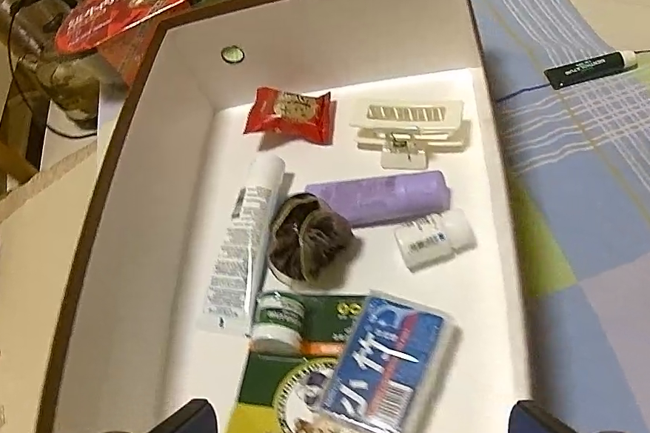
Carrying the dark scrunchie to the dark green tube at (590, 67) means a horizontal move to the right in the frame.
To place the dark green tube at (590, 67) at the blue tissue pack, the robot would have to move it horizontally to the left in the image.
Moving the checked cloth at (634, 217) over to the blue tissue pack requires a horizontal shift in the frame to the left.
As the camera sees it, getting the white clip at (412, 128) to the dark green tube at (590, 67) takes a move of 15.4 centimeters right, 6.6 centimeters up and 1.5 centimeters forward.
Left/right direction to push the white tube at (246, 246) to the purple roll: right.
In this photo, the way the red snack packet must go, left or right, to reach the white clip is right.
